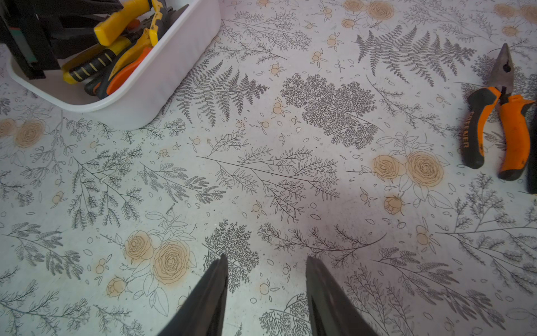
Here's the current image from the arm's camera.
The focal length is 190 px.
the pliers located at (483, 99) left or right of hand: Right
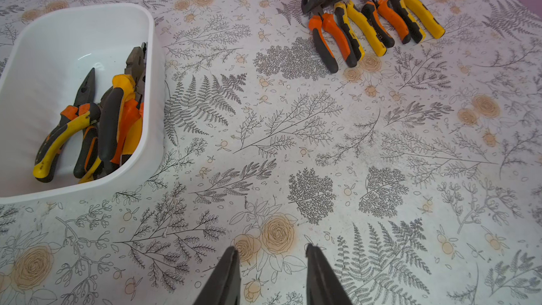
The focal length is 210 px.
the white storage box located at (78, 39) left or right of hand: Left
